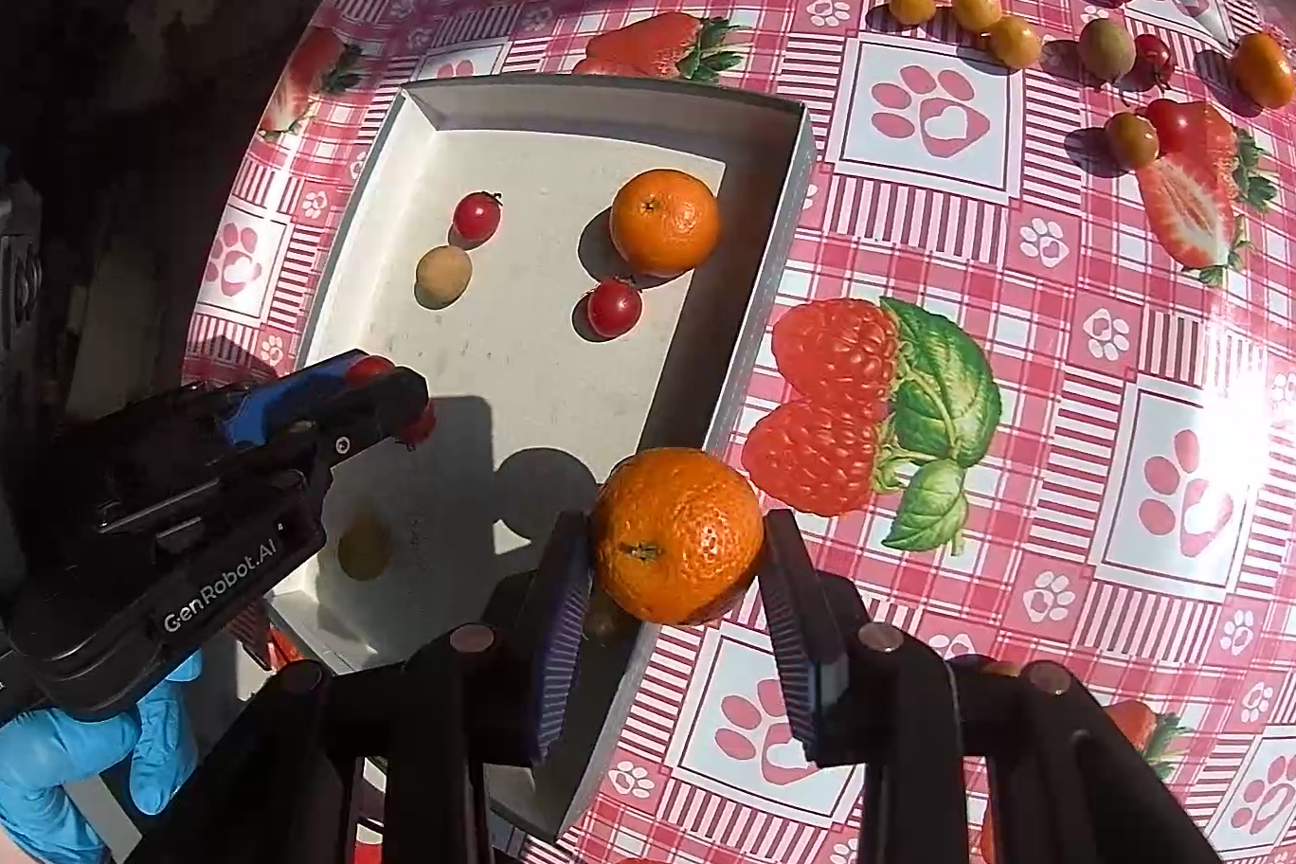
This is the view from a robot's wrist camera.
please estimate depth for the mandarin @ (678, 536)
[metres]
That's 0.106 metres.

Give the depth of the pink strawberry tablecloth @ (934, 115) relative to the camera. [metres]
0.197 metres.

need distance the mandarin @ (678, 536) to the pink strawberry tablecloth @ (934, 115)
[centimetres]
19.2 centimetres or so.

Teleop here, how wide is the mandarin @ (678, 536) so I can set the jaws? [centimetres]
Around 3.3 centimetres across.

